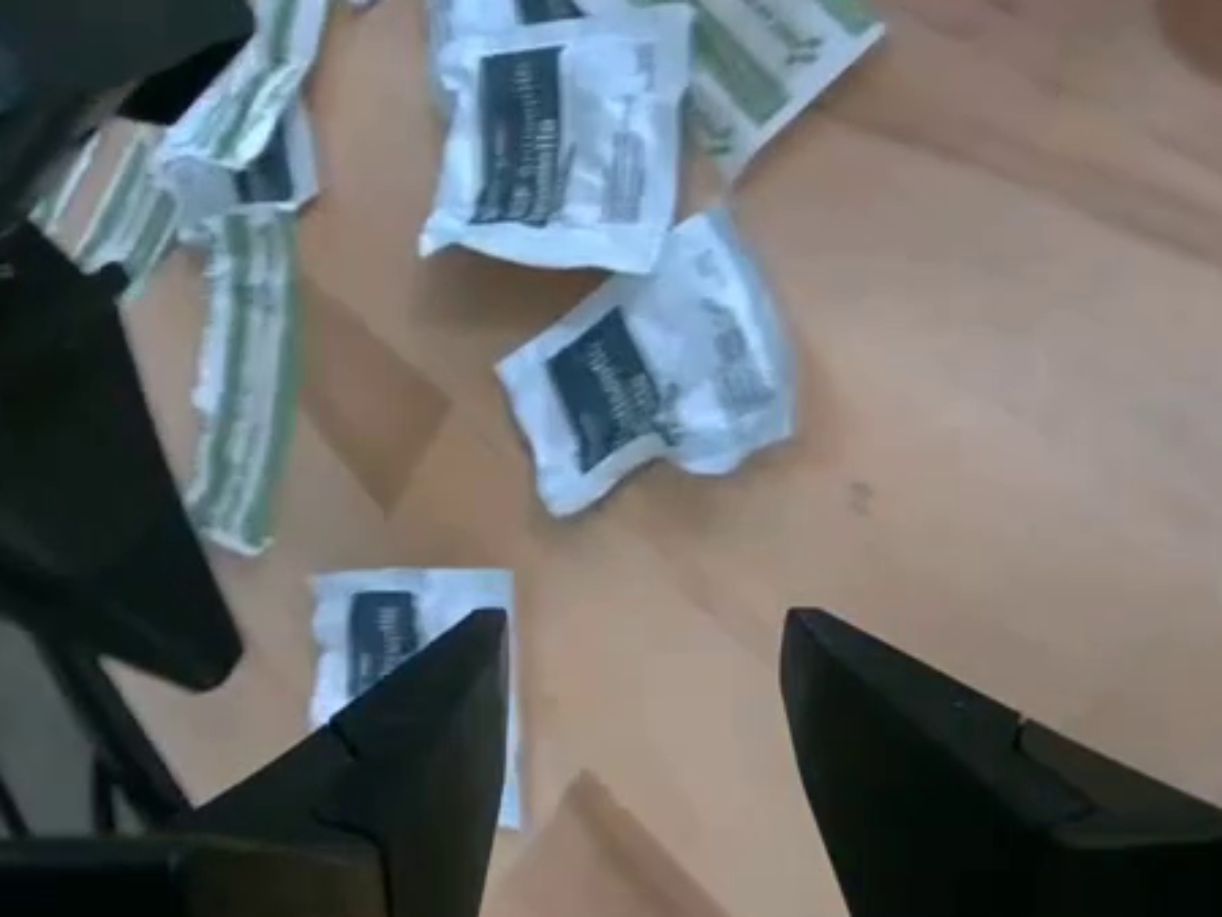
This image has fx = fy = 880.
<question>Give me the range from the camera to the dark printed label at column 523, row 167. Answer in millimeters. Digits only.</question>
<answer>179</answer>
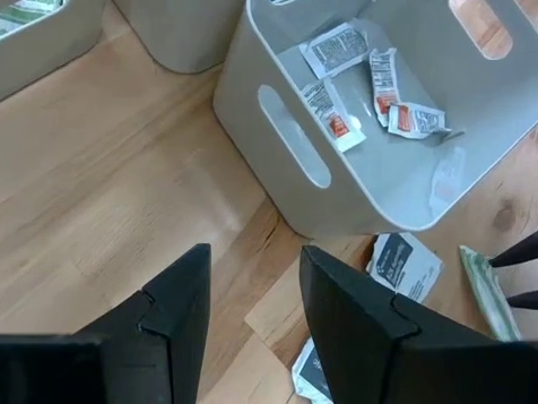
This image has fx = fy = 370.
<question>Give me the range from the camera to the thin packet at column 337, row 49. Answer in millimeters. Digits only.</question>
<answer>277</answer>
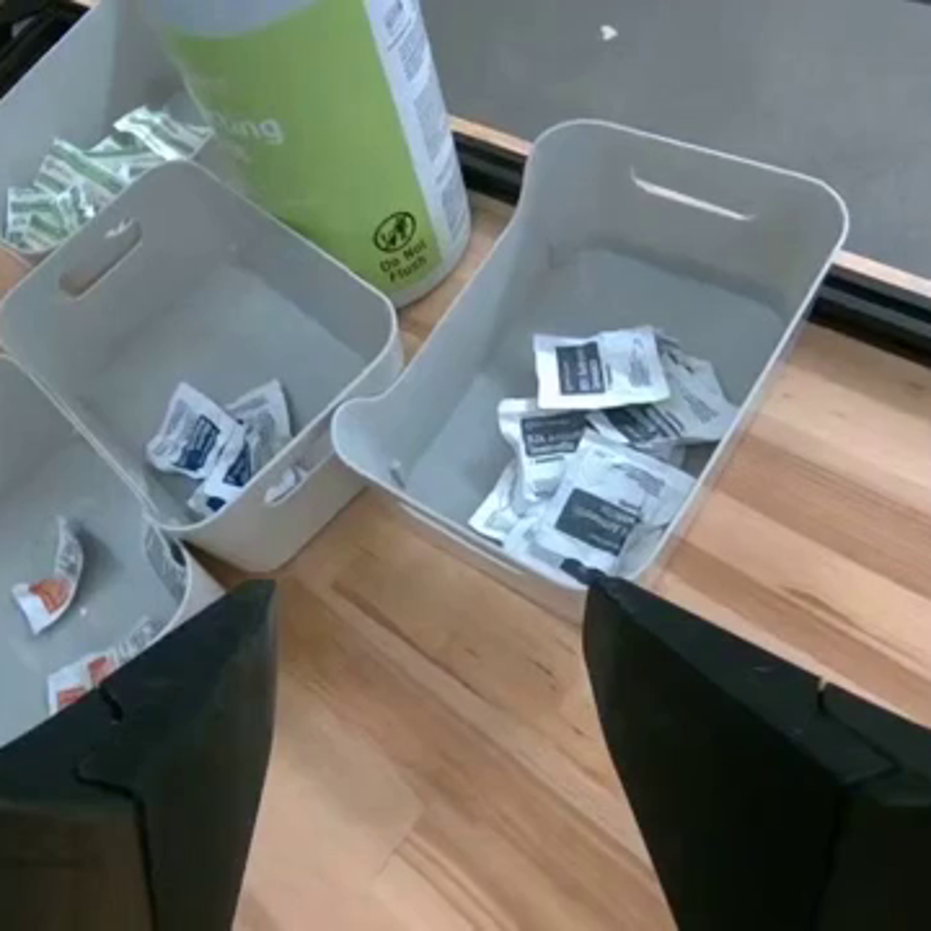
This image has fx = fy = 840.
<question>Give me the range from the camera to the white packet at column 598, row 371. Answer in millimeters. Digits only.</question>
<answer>385</answer>
